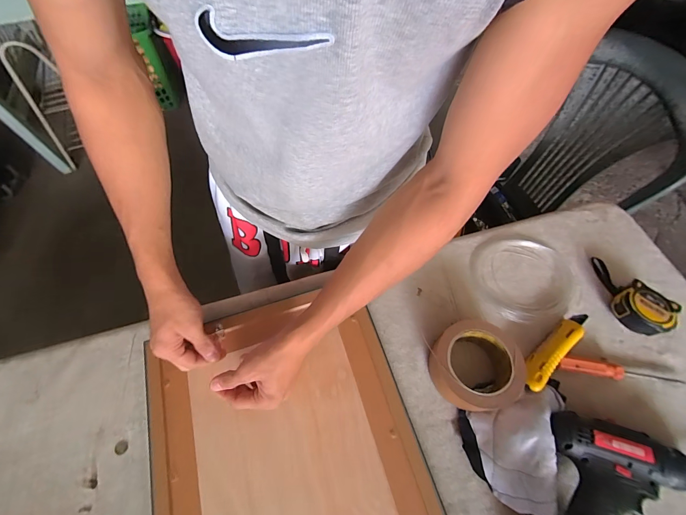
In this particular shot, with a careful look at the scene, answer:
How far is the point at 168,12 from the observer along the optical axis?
177 millimetres

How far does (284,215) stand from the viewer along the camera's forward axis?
1.274 ft

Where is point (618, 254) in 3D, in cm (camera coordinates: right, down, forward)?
(46.4, -0.5, 52.7)

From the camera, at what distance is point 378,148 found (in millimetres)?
280

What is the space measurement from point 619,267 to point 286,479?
0.587 metres

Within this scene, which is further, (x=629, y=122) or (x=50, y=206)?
(x=50, y=206)

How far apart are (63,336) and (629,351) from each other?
1929 mm

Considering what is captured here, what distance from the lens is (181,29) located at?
0.185 metres

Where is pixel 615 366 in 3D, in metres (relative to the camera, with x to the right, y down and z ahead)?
(0.372, 0.149, 0.426)

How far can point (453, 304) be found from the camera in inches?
19.11

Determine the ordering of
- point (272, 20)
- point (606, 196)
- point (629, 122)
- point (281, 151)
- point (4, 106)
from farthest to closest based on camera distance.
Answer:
point (606, 196), point (4, 106), point (629, 122), point (281, 151), point (272, 20)

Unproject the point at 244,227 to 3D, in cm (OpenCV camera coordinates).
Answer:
(-14.9, -4.6, 47.4)

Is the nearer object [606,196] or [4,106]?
[4,106]

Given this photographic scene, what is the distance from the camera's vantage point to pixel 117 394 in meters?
0.419

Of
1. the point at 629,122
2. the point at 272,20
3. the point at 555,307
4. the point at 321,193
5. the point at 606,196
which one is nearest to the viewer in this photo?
the point at 272,20

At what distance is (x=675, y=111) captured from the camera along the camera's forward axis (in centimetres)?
65.4

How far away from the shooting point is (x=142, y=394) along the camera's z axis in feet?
1.372

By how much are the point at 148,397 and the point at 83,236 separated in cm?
171.8

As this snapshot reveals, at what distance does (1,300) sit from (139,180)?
1632mm

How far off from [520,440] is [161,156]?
535 millimetres

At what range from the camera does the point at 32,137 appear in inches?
57.48

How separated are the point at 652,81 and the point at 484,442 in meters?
0.866

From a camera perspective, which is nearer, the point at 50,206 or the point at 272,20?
the point at 272,20
